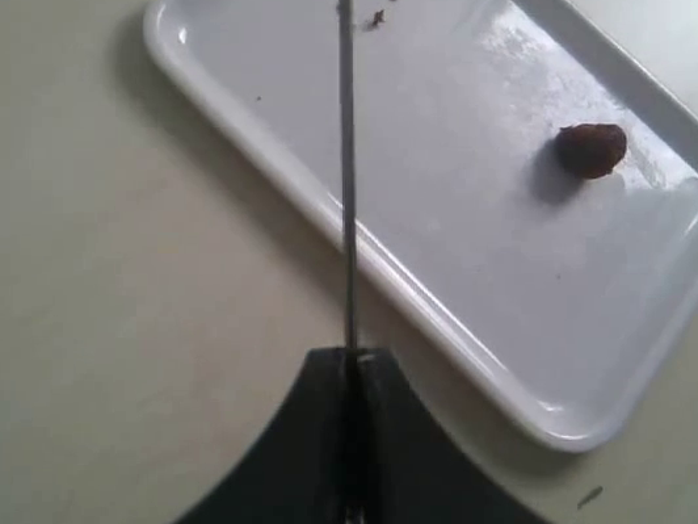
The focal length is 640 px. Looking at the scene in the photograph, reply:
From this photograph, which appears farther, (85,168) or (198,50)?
(198,50)

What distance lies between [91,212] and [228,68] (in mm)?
86

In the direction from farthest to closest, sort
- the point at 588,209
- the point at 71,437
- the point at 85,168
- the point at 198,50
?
the point at 588,209
the point at 198,50
the point at 85,168
the point at 71,437

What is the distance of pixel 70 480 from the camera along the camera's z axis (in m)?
0.22

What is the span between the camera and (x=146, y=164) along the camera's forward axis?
25.6 cm

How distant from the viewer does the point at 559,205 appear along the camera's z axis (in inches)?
11.82

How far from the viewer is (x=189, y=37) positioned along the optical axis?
10.86 inches

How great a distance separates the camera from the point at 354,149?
11.02 inches

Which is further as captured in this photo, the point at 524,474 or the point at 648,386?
the point at 648,386

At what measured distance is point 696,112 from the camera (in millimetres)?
348

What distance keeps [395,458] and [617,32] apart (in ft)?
1.11

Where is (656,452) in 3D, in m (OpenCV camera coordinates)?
(0.127, 0.078, 0.276)

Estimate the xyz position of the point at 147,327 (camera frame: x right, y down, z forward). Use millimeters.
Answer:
(-73, 24, 236)

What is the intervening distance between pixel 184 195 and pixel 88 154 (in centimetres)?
4.0

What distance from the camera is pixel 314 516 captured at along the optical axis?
68mm

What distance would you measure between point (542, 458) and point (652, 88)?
0.654 feet

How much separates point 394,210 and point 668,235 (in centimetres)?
13.9

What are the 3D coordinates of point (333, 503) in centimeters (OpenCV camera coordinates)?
(-0.2, 2.6, 7.2)

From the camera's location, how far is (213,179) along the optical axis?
26.1 cm

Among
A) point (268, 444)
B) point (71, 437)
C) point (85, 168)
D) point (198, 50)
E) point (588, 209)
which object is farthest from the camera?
point (588, 209)

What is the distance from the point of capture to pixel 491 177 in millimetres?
295

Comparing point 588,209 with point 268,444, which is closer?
point 268,444

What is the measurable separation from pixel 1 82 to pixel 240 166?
0.319 feet
